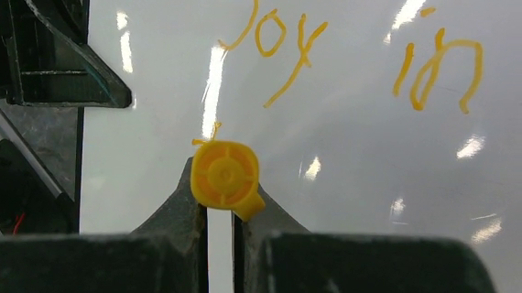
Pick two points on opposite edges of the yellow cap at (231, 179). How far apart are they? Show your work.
True size ≈ 1.5 cm
Opposite edges: (190, 177), (259, 182)
Apparent size = √((259 - 190)² + (182 - 177)²) = 69 px
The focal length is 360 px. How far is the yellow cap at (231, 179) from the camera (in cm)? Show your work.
Depth = focal length · true size / apparent size = 360 · 1.5 / 69 = 7.8 cm
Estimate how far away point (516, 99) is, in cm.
14.7
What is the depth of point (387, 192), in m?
0.177
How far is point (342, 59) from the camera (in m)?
0.176
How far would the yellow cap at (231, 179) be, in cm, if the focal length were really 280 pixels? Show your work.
Depth = focal length · true size / apparent size = 280 · 1.5 / 69 = 6.1 cm
